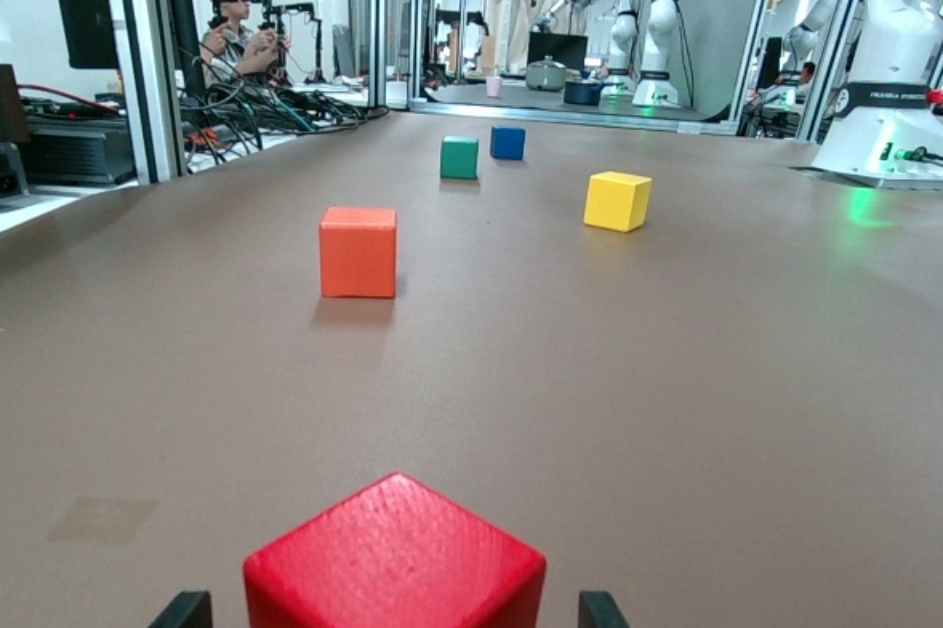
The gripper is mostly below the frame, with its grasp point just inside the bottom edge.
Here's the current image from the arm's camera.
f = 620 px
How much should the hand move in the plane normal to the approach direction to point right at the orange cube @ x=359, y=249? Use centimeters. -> Move 3.9 cm left and 12.0 cm up.
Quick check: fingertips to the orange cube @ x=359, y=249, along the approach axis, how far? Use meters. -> 0.248 m in the pointing direction.
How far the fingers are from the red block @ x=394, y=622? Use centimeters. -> Approximately 5.1 cm.
